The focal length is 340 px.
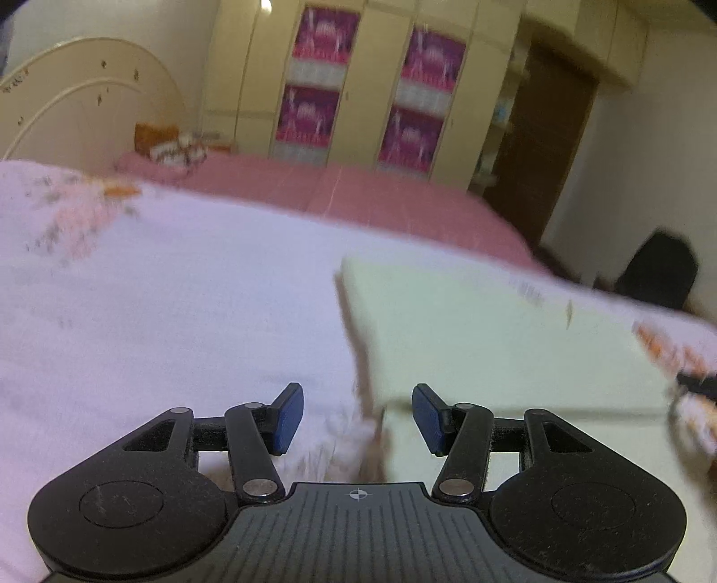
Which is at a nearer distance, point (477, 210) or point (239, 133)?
point (477, 210)

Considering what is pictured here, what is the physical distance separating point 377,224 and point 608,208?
2.529 meters

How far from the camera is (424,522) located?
0.053 m

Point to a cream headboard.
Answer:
[81, 103]

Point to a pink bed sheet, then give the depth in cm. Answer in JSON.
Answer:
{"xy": [367, 193], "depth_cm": 137.9}

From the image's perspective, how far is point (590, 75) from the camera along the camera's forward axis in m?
1.996

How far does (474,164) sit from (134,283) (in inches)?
100.22

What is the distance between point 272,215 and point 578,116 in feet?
11.245

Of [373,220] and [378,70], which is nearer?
[373,220]

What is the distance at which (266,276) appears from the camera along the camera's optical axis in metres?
0.270

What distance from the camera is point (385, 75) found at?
6.122 feet

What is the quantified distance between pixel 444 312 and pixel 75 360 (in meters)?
0.269

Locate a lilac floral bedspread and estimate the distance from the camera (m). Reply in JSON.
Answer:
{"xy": [178, 304], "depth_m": 0.219}

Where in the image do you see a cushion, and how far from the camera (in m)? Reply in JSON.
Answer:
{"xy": [156, 139], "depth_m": 1.312}

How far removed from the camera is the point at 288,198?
1.238 m

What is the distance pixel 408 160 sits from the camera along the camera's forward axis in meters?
2.245

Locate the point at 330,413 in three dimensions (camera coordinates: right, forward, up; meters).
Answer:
(-0.017, 0.191, -0.060)

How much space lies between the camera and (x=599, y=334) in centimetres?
30.9

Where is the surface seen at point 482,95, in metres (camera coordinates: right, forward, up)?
(0.893, 1.921, 1.554)

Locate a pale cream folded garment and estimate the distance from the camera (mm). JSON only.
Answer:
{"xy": [483, 332], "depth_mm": 248}

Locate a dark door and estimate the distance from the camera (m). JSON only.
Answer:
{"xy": [547, 149], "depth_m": 2.547}

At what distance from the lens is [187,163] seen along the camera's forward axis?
1382 mm

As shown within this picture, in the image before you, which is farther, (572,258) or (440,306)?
(572,258)
